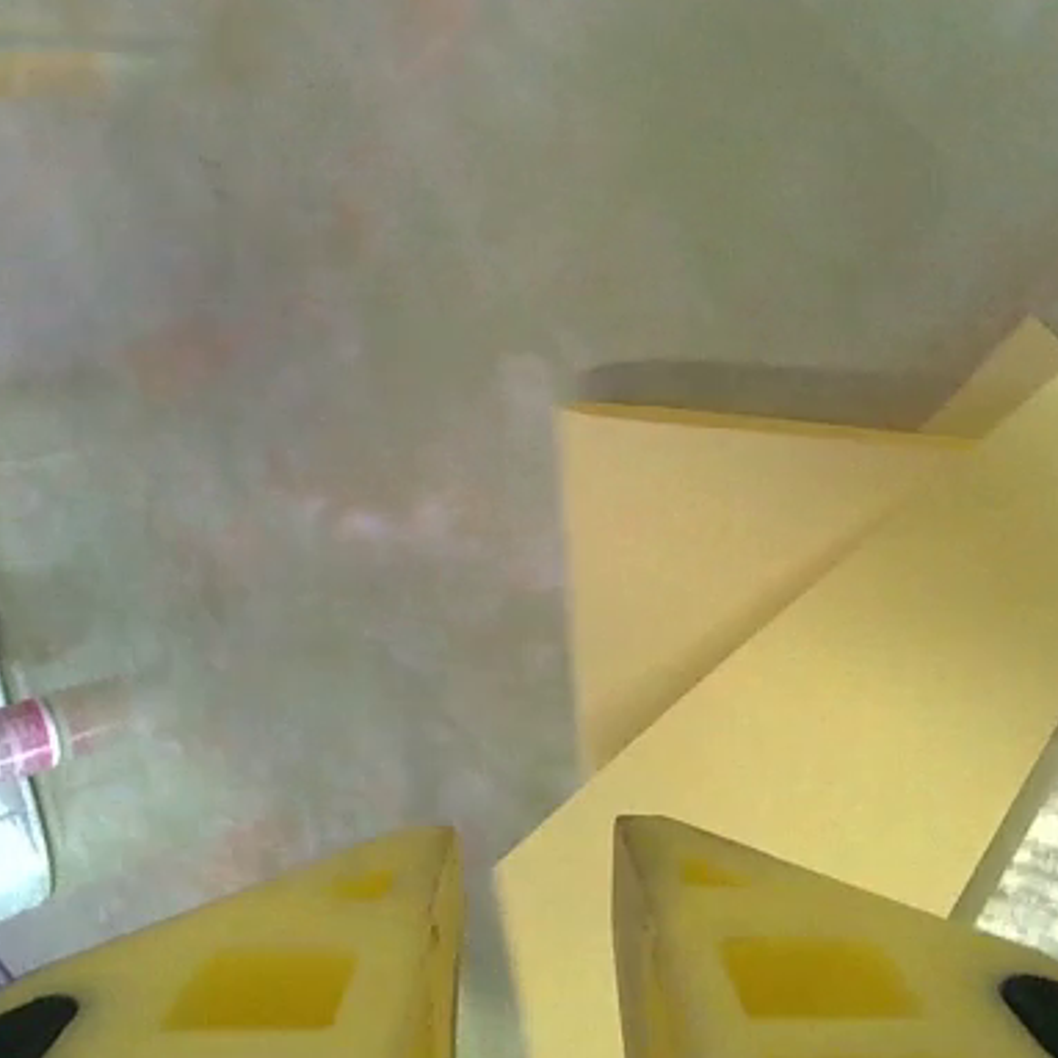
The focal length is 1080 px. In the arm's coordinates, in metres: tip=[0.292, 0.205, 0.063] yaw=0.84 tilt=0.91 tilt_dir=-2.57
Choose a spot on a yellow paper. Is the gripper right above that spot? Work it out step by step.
Yellow paper: pixel (868, 738)
Where the gripper would land: (842, 715)
Gap right in the image ≈ 0.003 m
Gap up in the image ≈ -0.002 m
Image right, in the arm's axes = (cos(yaw), sin(yaw)) = (cos(0.84), sin(0.84)) = (0.667, 0.745)
Image up, in the arm's axes = (-sin(yaw), cos(yaw)) = (-0.745, 0.667)
Move = gap right * image right + gap up * image up = 0.003 * (0.667, 0.745) + (-0.002) * (-0.745, 0.667) = (0.003, 0.001) m
Goal = tip + move = (0.292, 0.205) + (0.003, 0.001) = (0.295, 0.206) m
Distance to move = sqrt(0.003^2 + 0.001^2) = 0.003 m
Lined up (within 0.02 m)? 0.003 < 0.02, so yes
